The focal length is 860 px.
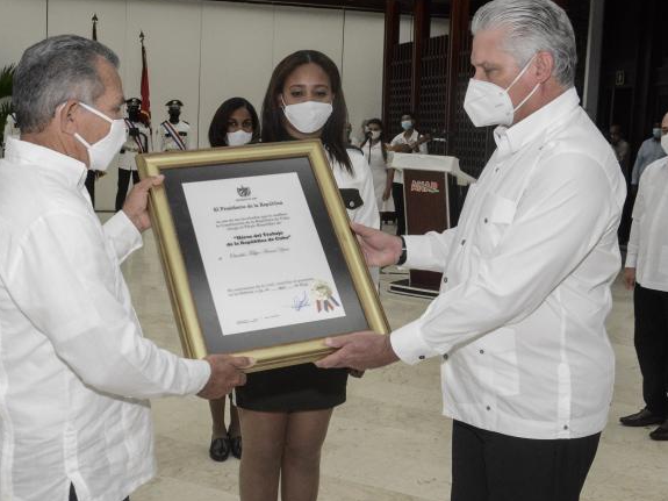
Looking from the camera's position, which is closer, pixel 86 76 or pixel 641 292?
pixel 86 76

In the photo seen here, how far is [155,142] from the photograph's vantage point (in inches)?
513

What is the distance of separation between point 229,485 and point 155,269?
5.19m

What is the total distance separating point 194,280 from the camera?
189 cm

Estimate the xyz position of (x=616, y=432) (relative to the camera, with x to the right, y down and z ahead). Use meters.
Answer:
(1.32, 0.85, 4.02)

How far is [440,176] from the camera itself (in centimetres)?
707

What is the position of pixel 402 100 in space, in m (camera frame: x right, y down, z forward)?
(1.02, -2.23, 12.79)

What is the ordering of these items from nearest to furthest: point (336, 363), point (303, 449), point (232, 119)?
point (336, 363) < point (303, 449) < point (232, 119)

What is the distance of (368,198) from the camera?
257 centimetres

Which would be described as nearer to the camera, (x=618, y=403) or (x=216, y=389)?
(x=216, y=389)

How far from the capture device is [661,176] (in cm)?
414

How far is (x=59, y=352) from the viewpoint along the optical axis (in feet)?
4.94

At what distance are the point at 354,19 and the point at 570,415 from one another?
1307 centimetres

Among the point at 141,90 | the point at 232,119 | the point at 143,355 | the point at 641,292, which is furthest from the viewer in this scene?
the point at 141,90

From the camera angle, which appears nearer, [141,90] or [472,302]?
[472,302]

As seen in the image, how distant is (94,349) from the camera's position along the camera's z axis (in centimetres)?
149

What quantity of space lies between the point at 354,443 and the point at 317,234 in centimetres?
191

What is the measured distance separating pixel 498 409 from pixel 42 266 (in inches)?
37.3

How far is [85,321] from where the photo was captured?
147cm

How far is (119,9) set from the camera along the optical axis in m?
13.0

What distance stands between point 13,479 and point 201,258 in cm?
59

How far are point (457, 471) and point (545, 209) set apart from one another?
2.24 feet

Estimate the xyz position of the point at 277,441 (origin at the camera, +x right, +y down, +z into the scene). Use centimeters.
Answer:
(-15, 51, 233)
